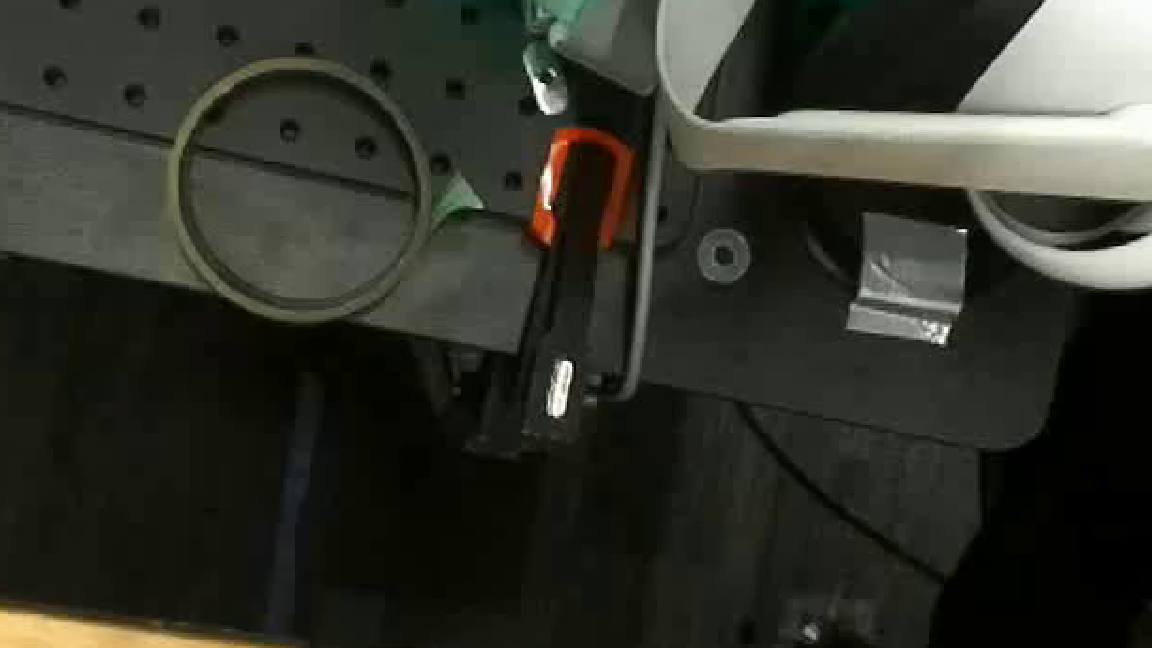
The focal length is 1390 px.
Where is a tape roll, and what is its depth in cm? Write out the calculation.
Position in the image: (361, 299)
Edges: (202, 94), (394, 286)
Apparent span = √((394 - 202)² + (286 - 94)²) = 272 px
Actual span ≈ 8.5 cm
Distance from the camera = focal length × actual span / apparent span = 1390 × 8.5 / 272 = 43.4 cm
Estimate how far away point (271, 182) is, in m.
0.45
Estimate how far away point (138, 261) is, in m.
0.45
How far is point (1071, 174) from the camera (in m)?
0.32
